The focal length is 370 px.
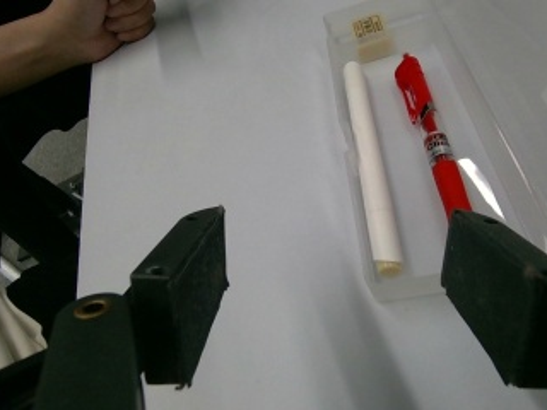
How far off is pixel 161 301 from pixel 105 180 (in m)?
0.237

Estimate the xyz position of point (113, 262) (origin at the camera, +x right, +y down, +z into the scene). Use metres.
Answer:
(-0.095, 0.034, 0.229)

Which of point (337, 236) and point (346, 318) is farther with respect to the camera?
point (337, 236)

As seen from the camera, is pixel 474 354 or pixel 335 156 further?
pixel 335 156

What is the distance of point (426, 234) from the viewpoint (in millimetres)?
167

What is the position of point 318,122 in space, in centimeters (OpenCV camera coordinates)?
(2.9, -5.3, 23.5)

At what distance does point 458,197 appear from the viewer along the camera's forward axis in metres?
0.158

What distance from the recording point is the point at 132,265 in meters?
0.223

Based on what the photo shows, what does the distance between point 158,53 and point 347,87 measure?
22.6 cm

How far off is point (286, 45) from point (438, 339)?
0.815ft

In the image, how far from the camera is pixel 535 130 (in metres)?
0.176

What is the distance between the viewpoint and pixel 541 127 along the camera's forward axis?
0.579ft

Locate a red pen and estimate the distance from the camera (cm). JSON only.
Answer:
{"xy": [433, 135], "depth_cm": 18.1}

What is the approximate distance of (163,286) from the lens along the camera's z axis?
6.9 centimetres

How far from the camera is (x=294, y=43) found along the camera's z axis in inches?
11.71

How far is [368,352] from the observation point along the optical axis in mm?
148

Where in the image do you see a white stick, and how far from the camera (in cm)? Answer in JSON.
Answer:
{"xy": [371, 171], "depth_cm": 18.5}

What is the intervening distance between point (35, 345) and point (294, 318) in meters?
0.277

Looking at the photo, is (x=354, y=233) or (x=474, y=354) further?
(x=354, y=233)
